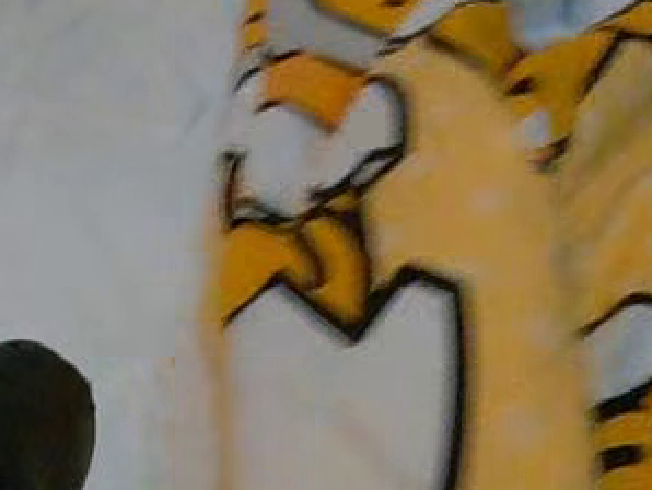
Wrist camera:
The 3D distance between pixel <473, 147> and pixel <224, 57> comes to 8.3 in.
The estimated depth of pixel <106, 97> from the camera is 16.4 in.
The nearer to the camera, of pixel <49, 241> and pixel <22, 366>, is pixel <22, 366>.
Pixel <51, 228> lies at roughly 13.6 in from the camera.
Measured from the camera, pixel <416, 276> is 9.3 in away.
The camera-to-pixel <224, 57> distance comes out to 17.4 in.
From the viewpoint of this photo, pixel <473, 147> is 10.3 in away.
